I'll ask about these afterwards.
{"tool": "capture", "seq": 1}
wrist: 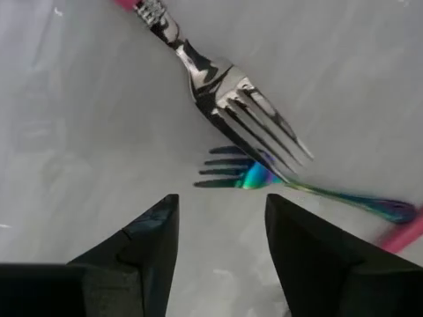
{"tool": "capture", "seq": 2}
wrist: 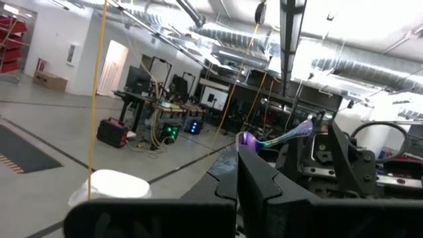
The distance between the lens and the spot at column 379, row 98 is 461.3 centimetres.
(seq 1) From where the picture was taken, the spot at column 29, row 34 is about 9.9 centimetres away.
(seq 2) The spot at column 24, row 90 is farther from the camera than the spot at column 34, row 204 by 305.8 centimetres.
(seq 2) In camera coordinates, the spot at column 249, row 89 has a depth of 575.6 centimetres.
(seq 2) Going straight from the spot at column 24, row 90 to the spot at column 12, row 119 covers 203.4 centimetres.
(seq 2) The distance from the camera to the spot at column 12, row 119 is 351.2 centimetres.
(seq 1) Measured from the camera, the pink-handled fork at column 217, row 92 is 13.1 centimetres away.
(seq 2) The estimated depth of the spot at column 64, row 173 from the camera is 259.5 centimetres.
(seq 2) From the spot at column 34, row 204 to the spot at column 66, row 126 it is 239.5 centimetres.
